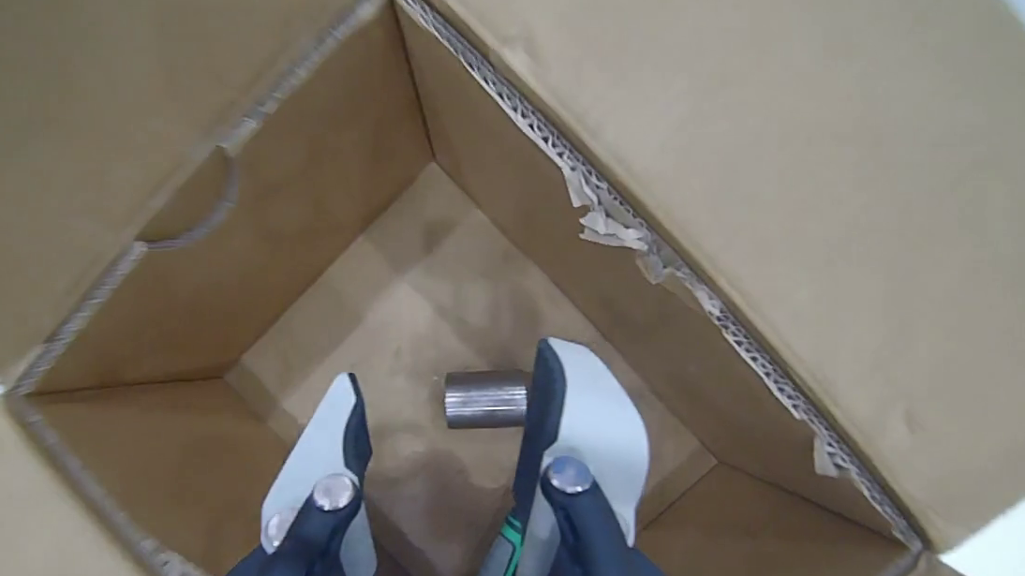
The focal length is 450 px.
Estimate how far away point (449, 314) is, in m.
0.32
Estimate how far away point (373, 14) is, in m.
0.16
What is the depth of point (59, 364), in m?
0.18
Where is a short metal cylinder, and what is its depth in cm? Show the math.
Position in the image: (487, 400)
Opposite edges: (486, 371), (488, 428)
Size in pixels = sqrt((488 - 486)**2 + (428 - 371)**2) = 57 px
Actual size ~ 3.7 cm
Depth = focal length * actual size / size in pixels = 450 * 3.7 / 57 = 29.2 cm
